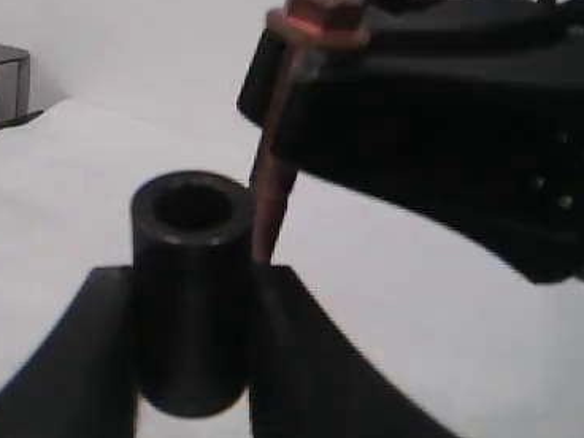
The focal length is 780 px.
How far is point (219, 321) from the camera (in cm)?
10.7
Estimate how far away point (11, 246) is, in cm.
53.0
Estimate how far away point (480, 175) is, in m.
0.165
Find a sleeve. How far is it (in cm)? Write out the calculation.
Pixel: (189, 295)
Edge pixels: (192, 170), (192, 418)
Apparent size = 418 − 170 = 248 px
Real size ≈ 3.5 cm
Depth = focal length × real size ÷ apparent size = 780 × 3.5 ÷ 248 = 11.0 cm
